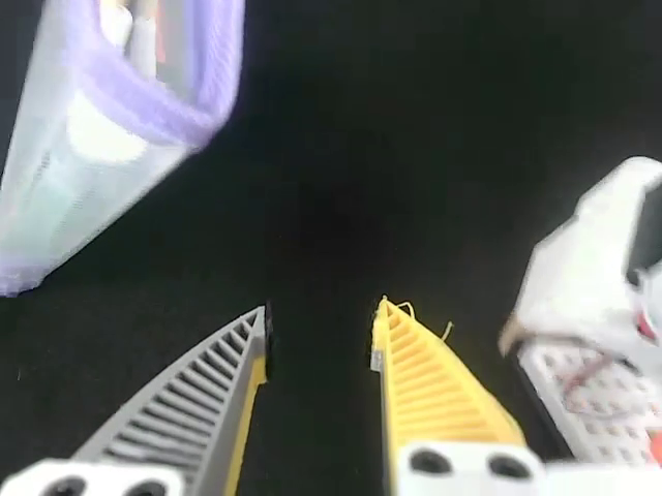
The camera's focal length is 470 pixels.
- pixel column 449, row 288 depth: 28.4 centimeters
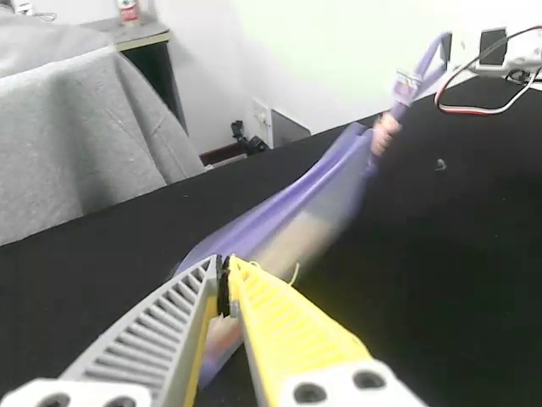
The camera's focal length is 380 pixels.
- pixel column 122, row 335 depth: 9.1 centimeters
